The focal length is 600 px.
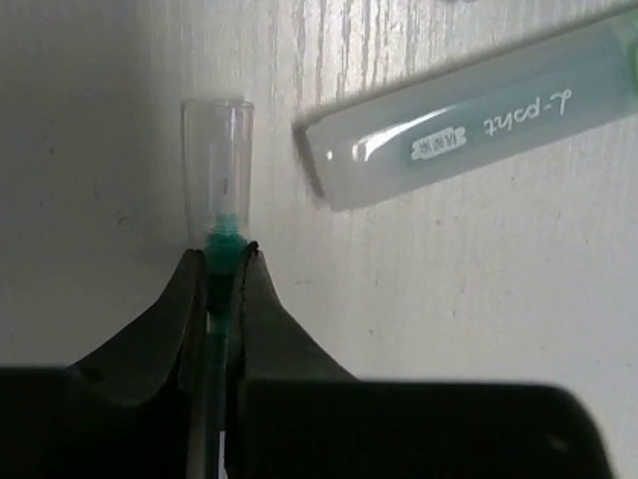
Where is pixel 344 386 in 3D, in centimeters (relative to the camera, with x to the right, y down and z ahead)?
(0.1, 0.8, 3.5)

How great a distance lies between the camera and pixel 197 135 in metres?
0.138

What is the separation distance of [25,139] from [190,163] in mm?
39

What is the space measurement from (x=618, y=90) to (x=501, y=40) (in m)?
0.028

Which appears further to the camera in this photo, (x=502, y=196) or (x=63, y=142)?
(x=502, y=196)

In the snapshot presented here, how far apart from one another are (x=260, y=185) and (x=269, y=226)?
0.011 m

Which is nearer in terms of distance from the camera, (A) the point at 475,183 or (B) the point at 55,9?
(B) the point at 55,9

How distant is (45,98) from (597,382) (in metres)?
0.171

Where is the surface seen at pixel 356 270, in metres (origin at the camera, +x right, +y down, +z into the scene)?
(0.009, 0.008, 0.159)

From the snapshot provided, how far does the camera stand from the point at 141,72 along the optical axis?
0.427 ft

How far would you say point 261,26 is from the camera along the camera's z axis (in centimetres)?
13.2

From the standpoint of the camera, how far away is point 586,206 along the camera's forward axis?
0.540 feet

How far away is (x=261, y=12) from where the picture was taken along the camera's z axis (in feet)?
0.429

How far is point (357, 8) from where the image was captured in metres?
0.134

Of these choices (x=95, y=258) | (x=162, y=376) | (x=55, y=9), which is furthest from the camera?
(x=95, y=258)

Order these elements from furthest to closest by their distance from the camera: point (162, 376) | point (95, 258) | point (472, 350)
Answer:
1. point (472, 350)
2. point (95, 258)
3. point (162, 376)

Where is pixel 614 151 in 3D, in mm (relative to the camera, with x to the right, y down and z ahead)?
(75, -23, 160)

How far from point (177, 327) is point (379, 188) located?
65mm

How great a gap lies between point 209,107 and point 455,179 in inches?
2.53

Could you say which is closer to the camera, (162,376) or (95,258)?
(162,376)

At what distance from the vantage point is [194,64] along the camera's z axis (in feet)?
0.433

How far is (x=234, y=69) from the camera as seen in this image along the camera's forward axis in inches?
5.28

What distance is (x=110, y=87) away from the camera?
13.0 cm
